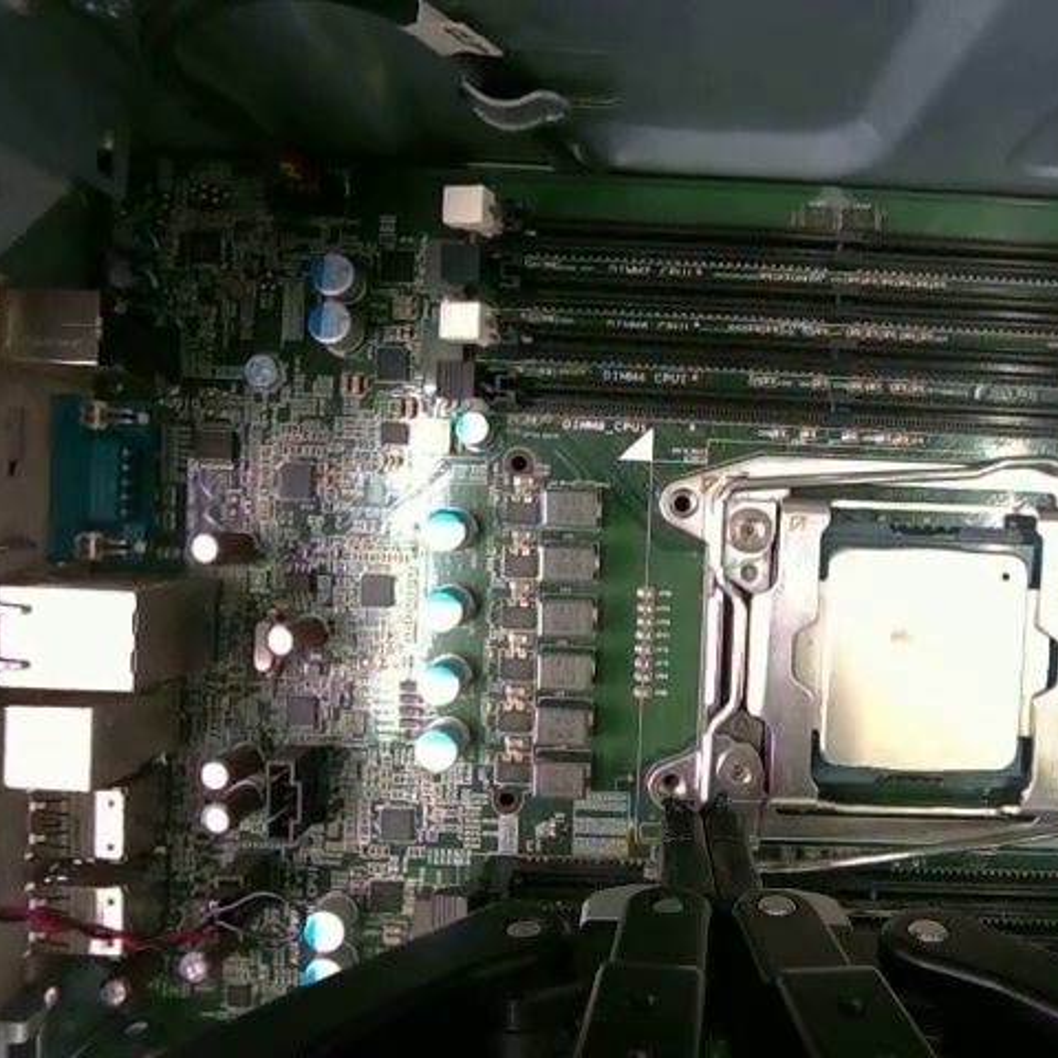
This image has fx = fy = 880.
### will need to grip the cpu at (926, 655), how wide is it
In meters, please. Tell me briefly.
Edge to edge, the cpu at (926, 655) spans 0.040 m.

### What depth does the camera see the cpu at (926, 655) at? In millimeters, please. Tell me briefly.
The cpu at (926, 655) is at a depth of 167 mm.

